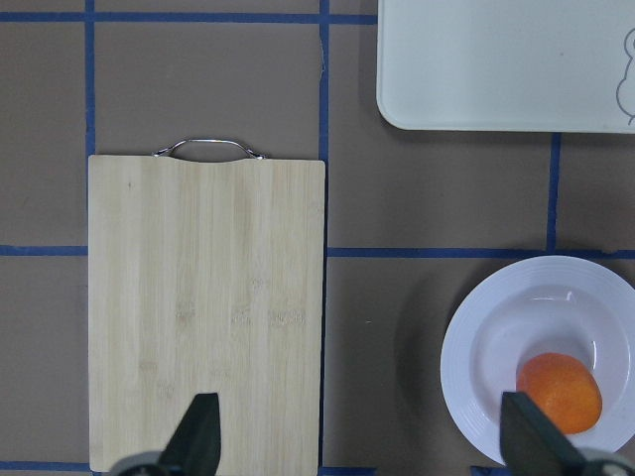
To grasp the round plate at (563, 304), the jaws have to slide right.
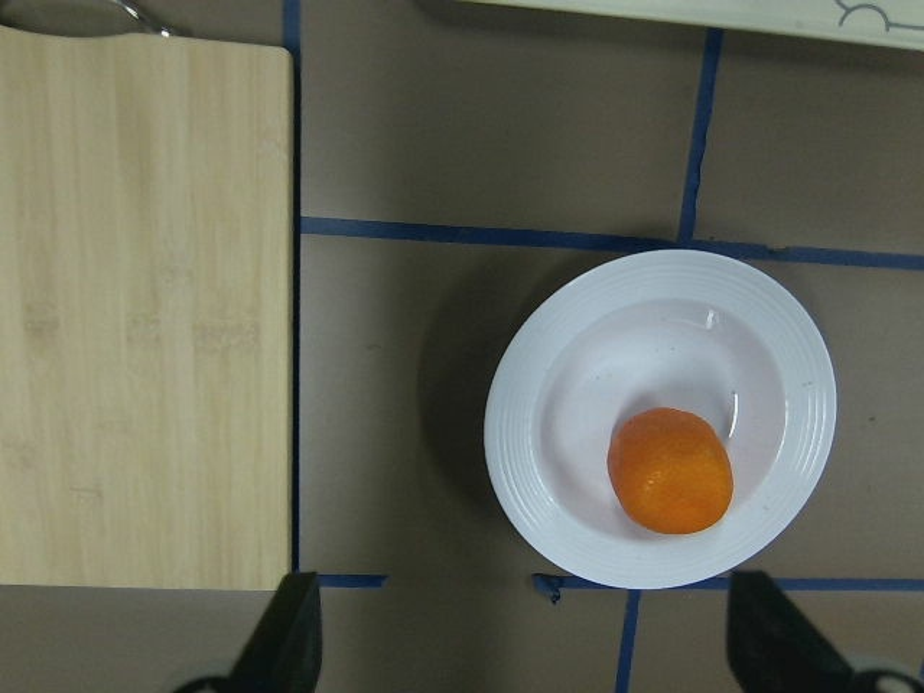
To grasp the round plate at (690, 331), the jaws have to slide right.
